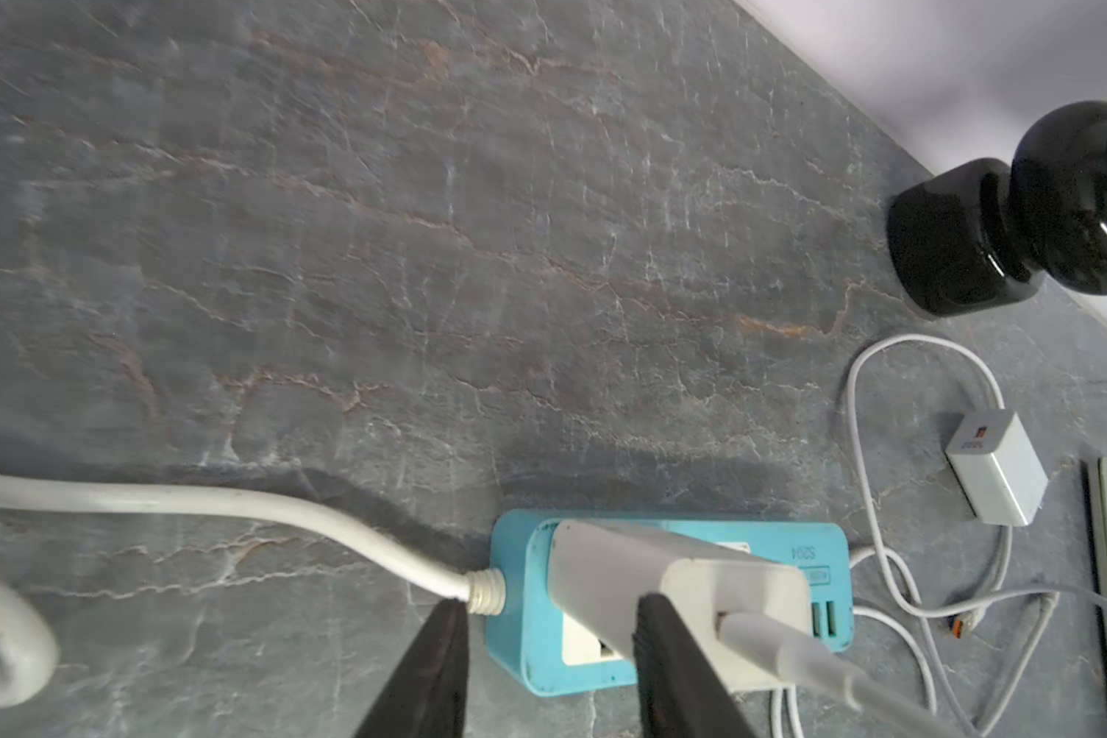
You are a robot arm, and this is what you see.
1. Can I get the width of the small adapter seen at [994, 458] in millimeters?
50 mm
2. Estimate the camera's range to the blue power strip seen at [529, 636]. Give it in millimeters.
155 mm
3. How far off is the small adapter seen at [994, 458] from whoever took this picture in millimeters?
304 mm
